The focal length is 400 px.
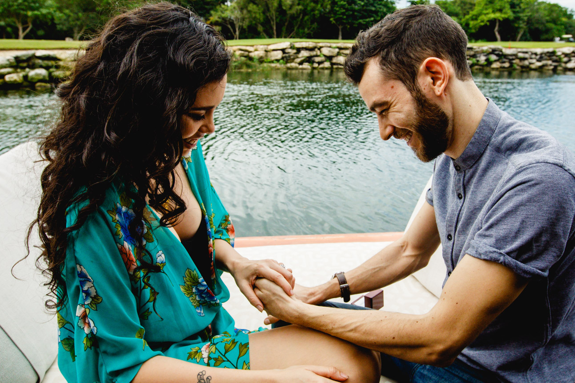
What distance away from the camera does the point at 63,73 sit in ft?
3.80

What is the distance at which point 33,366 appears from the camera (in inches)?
58.0

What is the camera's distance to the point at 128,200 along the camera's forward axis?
3.25ft

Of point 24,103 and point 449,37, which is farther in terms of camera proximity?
point 24,103

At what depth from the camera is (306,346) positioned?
1077 millimetres

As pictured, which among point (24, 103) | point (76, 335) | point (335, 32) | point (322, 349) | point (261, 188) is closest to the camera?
point (76, 335)

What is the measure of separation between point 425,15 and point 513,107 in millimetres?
11940

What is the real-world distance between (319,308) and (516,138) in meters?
0.76

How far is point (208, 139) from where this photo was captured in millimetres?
8187

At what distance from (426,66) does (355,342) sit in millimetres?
850

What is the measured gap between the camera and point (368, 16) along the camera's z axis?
3327cm

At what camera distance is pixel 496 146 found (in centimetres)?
115

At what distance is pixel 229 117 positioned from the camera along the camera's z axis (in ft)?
33.0

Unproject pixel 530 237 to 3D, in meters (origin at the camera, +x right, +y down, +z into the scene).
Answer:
(0.59, 0.11, 0.91)

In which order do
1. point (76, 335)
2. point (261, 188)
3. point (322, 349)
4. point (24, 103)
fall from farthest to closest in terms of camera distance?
1. point (24, 103)
2. point (261, 188)
3. point (322, 349)
4. point (76, 335)

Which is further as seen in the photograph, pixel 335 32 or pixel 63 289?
pixel 335 32

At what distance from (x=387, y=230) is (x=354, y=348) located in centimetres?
381

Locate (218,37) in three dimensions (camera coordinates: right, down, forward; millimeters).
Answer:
(-190, -431, 1125)

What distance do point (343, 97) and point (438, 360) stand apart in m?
12.4

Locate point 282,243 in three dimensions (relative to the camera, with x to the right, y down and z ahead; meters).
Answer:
(-0.02, 0.33, 2.57)

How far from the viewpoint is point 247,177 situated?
640 centimetres

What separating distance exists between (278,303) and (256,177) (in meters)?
5.20
